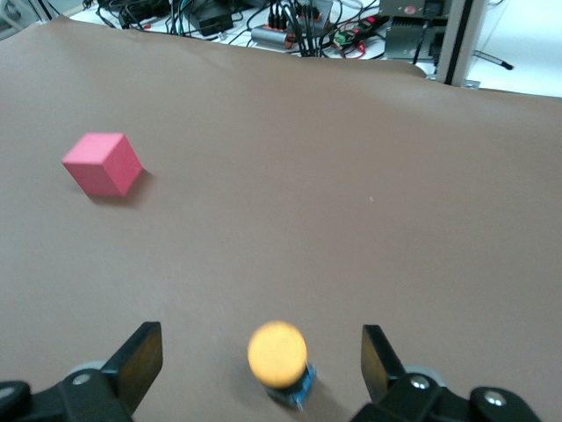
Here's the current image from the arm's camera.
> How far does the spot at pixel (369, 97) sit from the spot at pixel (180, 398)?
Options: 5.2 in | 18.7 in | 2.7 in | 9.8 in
18.7 in
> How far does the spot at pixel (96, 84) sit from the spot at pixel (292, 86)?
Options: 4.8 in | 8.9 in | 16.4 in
16.4 in
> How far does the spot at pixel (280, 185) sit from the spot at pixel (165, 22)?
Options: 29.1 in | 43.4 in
29.1 in
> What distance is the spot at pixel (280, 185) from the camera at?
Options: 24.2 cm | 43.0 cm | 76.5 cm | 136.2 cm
43.0 cm
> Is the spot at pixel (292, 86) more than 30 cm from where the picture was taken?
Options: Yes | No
Yes
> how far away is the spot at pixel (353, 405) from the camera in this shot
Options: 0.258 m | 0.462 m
0.258 m
